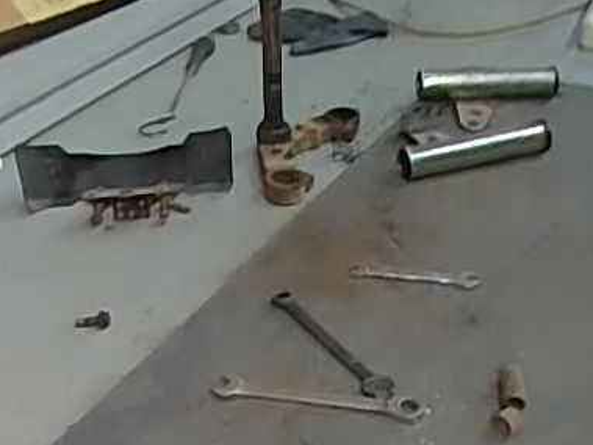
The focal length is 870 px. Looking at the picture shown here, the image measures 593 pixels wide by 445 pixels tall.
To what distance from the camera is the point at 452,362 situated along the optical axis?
762mm

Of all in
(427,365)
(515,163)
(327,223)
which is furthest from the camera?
(515,163)

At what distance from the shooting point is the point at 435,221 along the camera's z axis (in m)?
0.95

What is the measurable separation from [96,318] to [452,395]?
0.33m

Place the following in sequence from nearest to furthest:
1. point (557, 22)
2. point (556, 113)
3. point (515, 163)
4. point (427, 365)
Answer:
1. point (427, 365)
2. point (515, 163)
3. point (556, 113)
4. point (557, 22)

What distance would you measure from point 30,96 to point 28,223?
23.8 cm

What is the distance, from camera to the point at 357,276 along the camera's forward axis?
86.2 cm

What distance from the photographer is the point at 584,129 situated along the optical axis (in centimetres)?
113.9

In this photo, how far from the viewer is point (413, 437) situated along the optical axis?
0.68 m

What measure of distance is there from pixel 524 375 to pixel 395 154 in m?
0.41

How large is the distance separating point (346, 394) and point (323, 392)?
22 millimetres

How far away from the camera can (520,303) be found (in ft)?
2.71

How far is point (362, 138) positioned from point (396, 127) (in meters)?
0.05

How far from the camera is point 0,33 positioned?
1.16 meters

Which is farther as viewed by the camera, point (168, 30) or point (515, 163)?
point (168, 30)

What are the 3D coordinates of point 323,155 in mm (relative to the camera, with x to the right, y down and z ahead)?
(34, -84, 1109)

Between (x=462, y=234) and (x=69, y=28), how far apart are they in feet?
2.10

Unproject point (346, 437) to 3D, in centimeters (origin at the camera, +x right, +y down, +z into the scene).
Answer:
(3.9, 16.8, 68.1)

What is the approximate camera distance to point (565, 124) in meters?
1.16

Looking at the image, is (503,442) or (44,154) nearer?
(503,442)

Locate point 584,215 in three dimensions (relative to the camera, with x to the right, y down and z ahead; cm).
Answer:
(30.7, -0.7, 94.4)

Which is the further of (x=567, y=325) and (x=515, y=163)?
(x=515, y=163)

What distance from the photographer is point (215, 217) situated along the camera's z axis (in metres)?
1.00
